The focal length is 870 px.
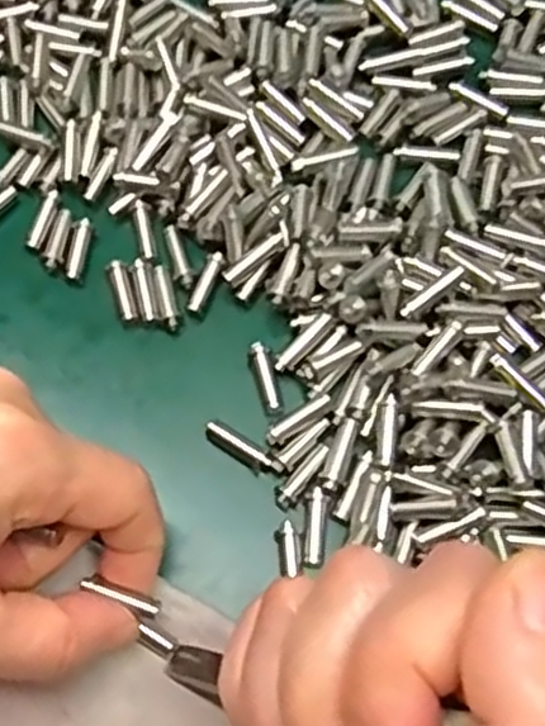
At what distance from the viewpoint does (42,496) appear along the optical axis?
0.179 metres

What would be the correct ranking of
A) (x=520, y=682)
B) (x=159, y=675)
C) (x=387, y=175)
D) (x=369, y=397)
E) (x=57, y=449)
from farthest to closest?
(x=387, y=175)
(x=369, y=397)
(x=159, y=675)
(x=57, y=449)
(x=520, y=682)

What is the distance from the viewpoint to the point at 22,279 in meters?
0.267

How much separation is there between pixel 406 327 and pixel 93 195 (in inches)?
4.21

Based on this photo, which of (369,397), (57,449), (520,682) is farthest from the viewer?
(369,397)

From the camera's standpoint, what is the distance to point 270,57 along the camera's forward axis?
292mm

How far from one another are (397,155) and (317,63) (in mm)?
41

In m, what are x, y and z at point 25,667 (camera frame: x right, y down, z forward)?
(-0.056, 0.069, 0.192)

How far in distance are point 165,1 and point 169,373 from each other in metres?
0.138

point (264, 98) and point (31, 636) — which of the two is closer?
point (31, 636)

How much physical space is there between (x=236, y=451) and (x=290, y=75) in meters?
0.130

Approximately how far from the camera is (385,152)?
28.6 cm

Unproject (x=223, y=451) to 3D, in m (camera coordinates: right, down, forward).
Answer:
(-0.014, 0.025, 0.246)

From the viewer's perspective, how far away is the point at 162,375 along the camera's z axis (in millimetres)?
259

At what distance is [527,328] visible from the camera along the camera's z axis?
0.262 metres

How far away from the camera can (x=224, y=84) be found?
293 mm

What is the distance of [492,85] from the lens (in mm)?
297

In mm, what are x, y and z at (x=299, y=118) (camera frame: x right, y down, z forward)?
(9, -80, 290)

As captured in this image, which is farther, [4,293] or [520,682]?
[4,293]

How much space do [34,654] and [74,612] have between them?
0.013 meters

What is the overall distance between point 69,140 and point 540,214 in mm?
148

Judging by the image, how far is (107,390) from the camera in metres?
0.255

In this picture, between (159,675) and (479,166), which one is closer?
(159,675)
